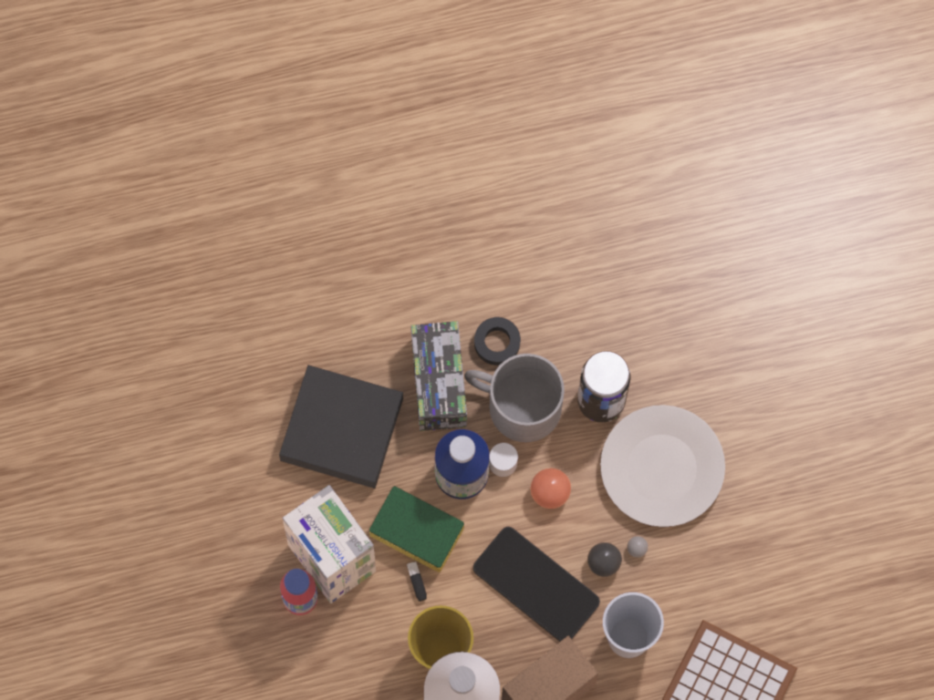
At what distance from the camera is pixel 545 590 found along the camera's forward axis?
4341mm

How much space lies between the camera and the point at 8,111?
4.500m

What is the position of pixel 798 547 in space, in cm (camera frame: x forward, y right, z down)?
(436.5, 41.0, 24.4)

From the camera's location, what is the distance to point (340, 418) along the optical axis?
14.317ft

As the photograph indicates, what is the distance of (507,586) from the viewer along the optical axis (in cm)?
434.2

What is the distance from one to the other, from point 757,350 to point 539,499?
0.342 m

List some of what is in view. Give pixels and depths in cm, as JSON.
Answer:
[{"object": "bottle", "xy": [298, 591], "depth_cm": 423.3}, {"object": "ball", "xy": [638, 547], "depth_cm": 433.7}]

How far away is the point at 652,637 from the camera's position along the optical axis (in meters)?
4.281

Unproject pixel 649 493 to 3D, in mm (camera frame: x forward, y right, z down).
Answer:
(4376, 227, 178)

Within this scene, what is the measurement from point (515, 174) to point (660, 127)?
196 millimetres

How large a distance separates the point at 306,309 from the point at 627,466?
0.449 metres

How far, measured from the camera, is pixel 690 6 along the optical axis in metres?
4.542

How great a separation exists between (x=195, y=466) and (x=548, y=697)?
539 millimetres

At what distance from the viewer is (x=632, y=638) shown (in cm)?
433.1

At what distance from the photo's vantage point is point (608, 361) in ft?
14.041
